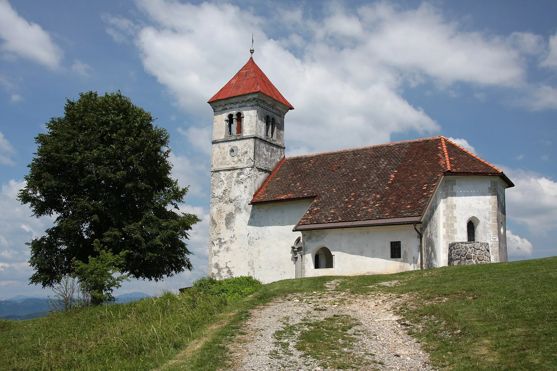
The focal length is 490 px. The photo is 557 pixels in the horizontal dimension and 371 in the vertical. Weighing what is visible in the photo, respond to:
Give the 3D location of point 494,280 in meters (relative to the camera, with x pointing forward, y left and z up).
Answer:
(16.27, -7.13, -3.14)

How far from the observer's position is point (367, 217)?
898 inches

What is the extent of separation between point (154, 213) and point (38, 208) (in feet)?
20.3

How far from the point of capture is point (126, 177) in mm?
27188

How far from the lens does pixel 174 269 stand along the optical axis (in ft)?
99.6

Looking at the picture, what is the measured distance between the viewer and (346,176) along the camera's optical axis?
2734 cm

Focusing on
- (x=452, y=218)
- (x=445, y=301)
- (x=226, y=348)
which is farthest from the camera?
(x=452, y=218)

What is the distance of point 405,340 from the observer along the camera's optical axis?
12461mm

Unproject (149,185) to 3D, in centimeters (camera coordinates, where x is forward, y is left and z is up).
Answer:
(2858, 747, -2)

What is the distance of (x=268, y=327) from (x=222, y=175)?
17.7m

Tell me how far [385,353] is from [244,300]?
7.07m

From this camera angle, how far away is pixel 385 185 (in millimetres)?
24781

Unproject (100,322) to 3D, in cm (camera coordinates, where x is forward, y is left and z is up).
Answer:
(1816, 658, -506)

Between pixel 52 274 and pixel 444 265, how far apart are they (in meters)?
20.5

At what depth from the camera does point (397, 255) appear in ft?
73.6

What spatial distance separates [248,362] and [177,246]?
19.3 meters

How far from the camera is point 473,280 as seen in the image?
16625 millimetres

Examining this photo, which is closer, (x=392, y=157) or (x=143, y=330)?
(x=143, y=330)

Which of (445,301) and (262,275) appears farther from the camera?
(262,275)

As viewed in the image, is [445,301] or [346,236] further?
[346,236]

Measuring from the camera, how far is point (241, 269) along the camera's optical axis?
95.0ft

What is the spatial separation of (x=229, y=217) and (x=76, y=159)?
9.24m

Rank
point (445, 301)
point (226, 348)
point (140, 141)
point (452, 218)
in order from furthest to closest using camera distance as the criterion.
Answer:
1. point (140, 141)
2. point (452, 218)
3. point (445, 301)
4. point (226, 348)
